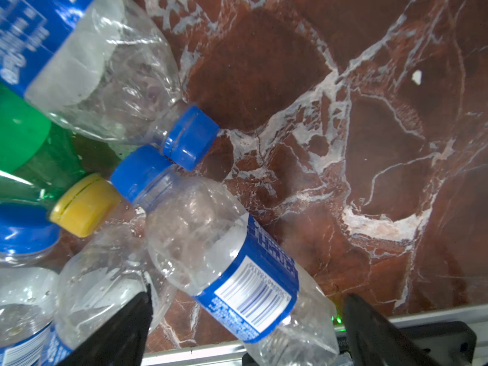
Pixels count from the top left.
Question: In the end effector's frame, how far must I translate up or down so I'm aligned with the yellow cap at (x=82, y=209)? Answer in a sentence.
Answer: Go 3.0 centimeters up.

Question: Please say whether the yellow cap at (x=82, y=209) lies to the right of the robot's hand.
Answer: no

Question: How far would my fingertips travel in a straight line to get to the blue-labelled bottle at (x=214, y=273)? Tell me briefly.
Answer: About 1.9 centimeters.

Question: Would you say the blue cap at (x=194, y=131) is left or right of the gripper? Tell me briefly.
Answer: Left for the blue cap at (x=194, y=131).

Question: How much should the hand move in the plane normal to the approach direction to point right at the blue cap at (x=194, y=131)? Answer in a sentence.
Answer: Move the gripper 2.4 centimeters left and 6.3 centimeters up.

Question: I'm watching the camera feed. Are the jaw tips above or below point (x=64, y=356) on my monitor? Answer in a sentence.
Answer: In the picture, the jaw tips are above point (x=64, y=356).

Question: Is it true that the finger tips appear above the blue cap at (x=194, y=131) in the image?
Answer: No.

